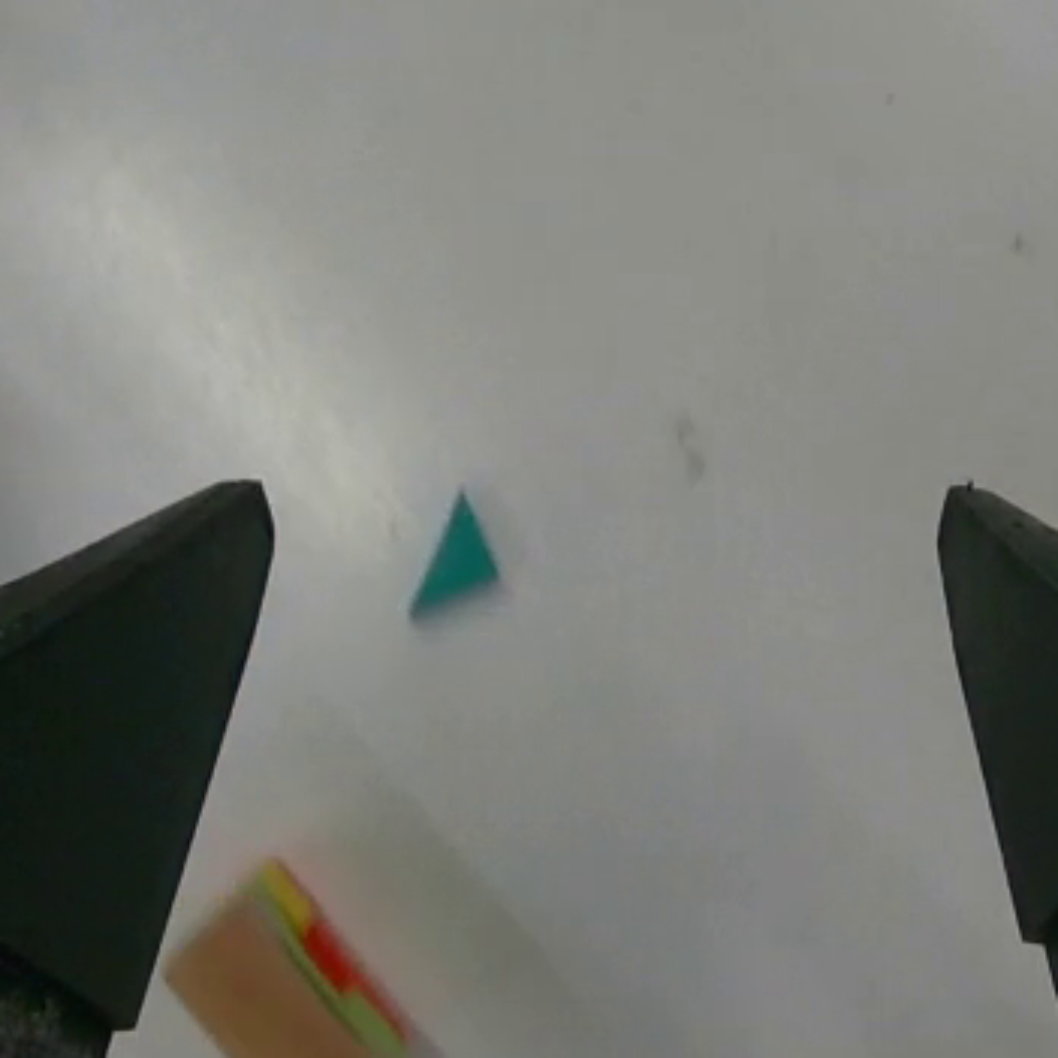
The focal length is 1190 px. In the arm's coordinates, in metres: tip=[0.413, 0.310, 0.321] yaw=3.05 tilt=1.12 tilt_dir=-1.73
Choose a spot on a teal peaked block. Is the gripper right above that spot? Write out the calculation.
Teal peaked block: at (459, 568)
Going straight down, the gripper lands at: (512, 611)
Offset right in the image: about -0.019 m
Offset up in the image: about 0.015 m
Image right, in the arm's axes = (cos(yaw), sin(yaw)) = (cos(3.05), sin(3.05)) = (-0.996, 0.091)
Image up, in the arm's axes = (-sin(yaw), cos(yaw)) = (-0.091, -0.996)
Move = offset right * image right + offset up * image up = -0.019 * (-0.996, 0.091) + 0.015 * (-0.091, -0.996) = (0.018, -0.017) m
Target = tip + move = (0.413, 0.310) + (0.018, -0.017) = (0.431, 0.293) m
Length of the move = sqrt(0.018^2 + (-0.017)^2) = 0.025 m
Lined up (within 0.02 m)? 0.025 >= 0.02, so no
